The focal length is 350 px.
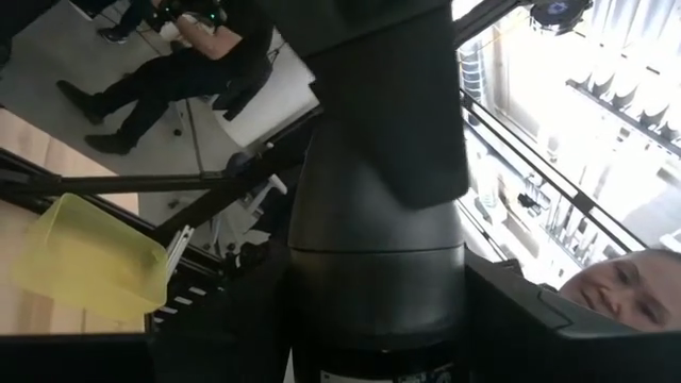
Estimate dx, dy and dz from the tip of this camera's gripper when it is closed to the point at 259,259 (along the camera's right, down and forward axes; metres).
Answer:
(-0.212, 0.135, 0.719)

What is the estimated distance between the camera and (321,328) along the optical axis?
3.07 inches

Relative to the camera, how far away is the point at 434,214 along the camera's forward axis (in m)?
0.08

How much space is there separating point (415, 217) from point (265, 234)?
273.3 cm

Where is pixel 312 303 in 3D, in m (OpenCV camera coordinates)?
(-0.007, 0.025, 0.080)

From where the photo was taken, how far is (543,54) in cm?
265.4

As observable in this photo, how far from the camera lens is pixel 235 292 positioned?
0.238 ft

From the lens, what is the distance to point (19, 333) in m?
0.40

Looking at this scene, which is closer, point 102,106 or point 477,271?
point 477,271

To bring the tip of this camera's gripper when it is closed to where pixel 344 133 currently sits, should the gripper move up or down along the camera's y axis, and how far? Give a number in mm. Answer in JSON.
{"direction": "up", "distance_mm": 33}

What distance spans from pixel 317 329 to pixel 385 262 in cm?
2.2

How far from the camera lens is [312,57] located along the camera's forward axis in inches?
2.78

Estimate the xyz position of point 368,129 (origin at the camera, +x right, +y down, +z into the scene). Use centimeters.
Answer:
(0.5, -1.4, 7.3)

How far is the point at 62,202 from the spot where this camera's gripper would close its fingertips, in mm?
546

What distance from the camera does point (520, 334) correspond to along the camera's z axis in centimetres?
6.5

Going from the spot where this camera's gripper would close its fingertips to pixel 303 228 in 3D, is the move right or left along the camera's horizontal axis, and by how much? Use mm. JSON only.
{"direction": "left", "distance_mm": 20}

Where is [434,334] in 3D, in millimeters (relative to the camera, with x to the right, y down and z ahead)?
(20, 30, 75)

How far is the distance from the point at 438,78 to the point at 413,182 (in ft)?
0.07

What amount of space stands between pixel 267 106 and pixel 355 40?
388.7 centimetres

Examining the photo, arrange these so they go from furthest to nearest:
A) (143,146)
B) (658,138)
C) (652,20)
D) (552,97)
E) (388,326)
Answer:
(552,97), (143,146), (658,138), (652,20), (388,326)

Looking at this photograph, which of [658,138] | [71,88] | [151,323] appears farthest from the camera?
[71,88]

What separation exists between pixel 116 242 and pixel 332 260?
59.5cm

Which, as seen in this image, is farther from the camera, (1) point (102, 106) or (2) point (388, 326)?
(1) point (102, 106)

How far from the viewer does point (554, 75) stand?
262.1 centimetres

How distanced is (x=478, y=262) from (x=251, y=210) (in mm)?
2750

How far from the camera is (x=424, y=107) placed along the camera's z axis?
7.1 centimetres

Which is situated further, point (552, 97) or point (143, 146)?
point (552, 97)
